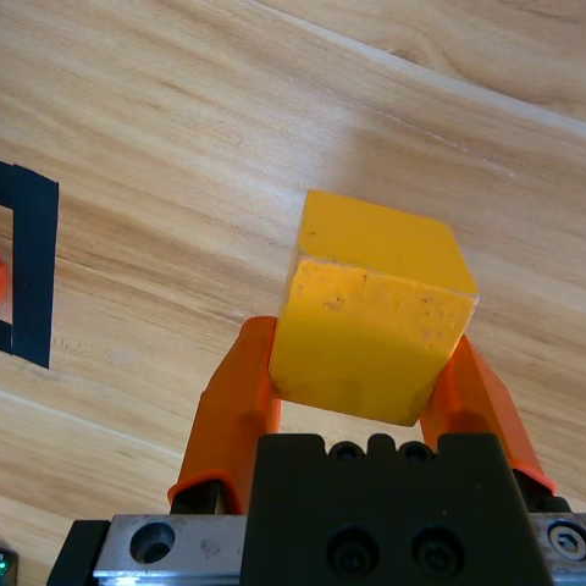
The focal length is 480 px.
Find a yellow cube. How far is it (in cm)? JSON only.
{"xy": [370, 307], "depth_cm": 10.7}
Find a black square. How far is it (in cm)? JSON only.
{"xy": [33, 261], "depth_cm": 21.6}
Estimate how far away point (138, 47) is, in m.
0.17
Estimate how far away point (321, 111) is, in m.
0.17
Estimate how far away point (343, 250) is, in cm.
10.6
